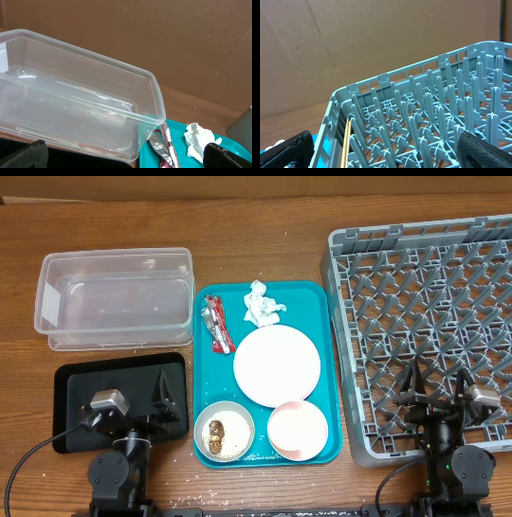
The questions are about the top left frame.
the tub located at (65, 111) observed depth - 25.0 centimeters
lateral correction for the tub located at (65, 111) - Left
